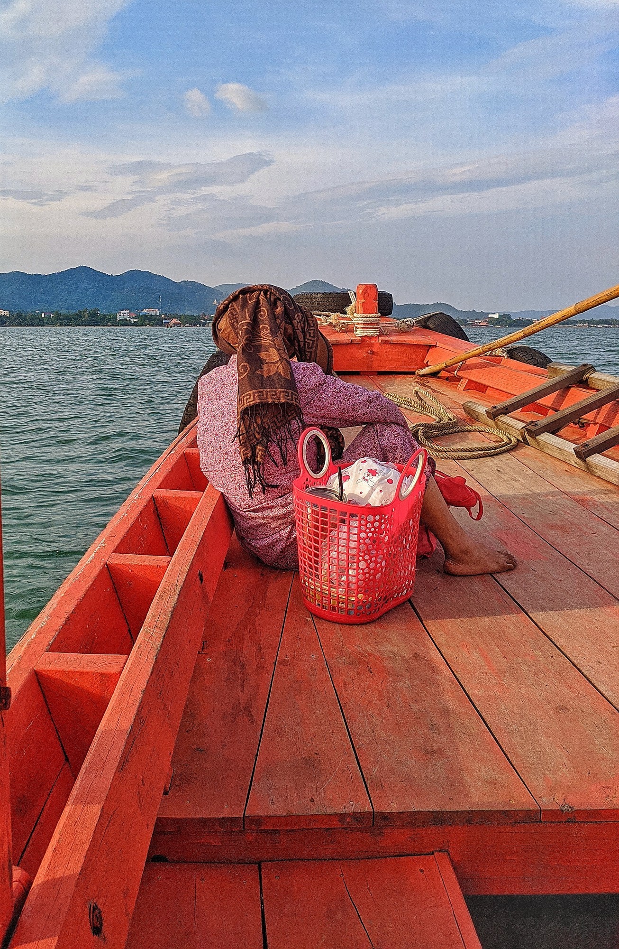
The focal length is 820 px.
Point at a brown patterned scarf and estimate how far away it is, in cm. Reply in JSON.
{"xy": [265, 369], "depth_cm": 204.3}
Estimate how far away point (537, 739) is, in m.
1.666
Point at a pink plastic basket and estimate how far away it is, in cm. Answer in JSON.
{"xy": [356, 542], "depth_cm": 194.3}
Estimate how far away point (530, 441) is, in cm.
365.7
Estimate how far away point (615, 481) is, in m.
3.058
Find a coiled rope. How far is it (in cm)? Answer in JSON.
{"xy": [448, 428], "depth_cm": 391.3}
